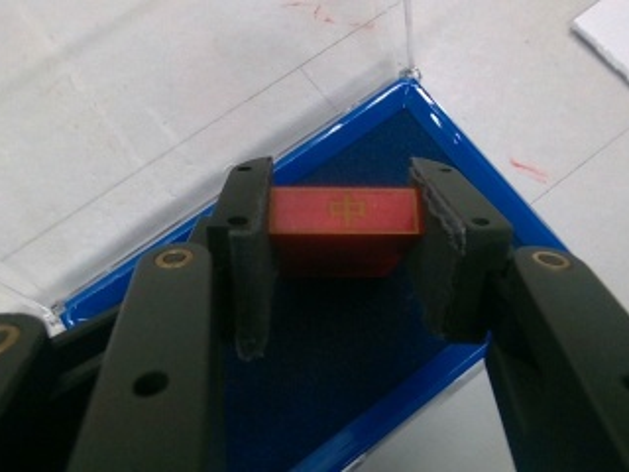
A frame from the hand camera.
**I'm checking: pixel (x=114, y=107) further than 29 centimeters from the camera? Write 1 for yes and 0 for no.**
0

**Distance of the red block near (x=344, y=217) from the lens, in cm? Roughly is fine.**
The camera is 10 centimeters from the red block near (x=344, y=217).

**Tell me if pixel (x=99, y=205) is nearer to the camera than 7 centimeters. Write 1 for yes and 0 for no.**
0

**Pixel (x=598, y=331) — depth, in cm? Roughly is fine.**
That's 6 centimeters.

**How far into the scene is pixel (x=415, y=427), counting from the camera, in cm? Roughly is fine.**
I'd say 13 centimeters.

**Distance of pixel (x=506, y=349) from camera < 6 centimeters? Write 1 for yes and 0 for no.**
0

